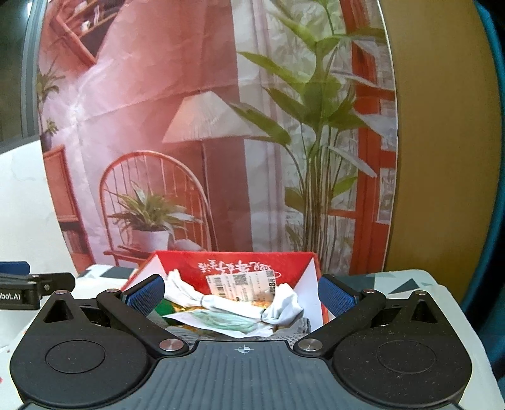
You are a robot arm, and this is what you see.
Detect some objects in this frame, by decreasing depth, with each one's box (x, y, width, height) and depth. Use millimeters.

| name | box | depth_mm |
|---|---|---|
| printed backdrop | [37, 0, 360, 274] | 540 |
| red cardboard box | [122, 251, 206, 79] | 399 |
| white cloth | [164, 270, 139, 55] | 339 |

